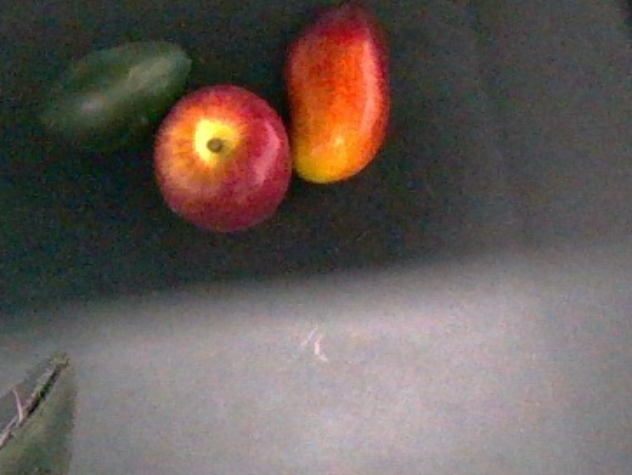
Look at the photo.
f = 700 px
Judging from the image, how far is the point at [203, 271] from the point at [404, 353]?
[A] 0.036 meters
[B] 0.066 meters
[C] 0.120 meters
C
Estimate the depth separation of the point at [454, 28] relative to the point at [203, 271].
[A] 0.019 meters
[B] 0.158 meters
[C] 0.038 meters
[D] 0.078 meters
D
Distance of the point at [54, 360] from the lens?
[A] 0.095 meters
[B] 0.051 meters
A
